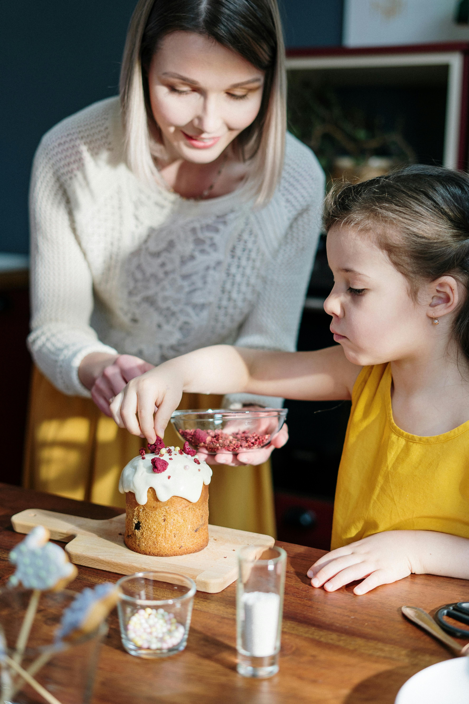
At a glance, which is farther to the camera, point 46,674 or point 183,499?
point 183,499

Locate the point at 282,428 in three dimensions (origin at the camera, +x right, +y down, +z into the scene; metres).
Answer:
(0.09, 0.15, 1.28)

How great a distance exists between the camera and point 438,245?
1020 millimetres

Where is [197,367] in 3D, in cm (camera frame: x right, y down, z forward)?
(-7, 3, 123)

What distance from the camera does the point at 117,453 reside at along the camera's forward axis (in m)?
1.55

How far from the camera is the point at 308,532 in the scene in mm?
2432

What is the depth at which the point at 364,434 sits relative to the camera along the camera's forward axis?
1.17 meters

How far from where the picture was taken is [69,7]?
2750 mm

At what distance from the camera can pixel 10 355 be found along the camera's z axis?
247cm

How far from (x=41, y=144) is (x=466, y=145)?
1579 mm

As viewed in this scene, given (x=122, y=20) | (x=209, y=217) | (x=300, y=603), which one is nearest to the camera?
(x=300, y=603)

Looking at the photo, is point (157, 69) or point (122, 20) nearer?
point (157, 69)

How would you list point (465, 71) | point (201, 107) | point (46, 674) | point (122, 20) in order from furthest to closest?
point (122, 20) → point (465, 71) → point (201, 107) → point (46, 674)

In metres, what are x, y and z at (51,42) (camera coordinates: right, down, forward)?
(-0.77, -1.29, 2.79)

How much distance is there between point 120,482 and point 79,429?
2.08 feet

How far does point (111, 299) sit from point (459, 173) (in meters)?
0.82

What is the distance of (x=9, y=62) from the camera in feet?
9.12

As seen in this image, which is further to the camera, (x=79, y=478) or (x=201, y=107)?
(x=79, y=478)

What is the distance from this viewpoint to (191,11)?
118 cm

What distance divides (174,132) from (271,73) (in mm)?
233

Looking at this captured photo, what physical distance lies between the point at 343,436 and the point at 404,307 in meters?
1.52

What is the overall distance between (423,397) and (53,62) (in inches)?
94.1

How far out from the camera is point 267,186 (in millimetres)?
1438
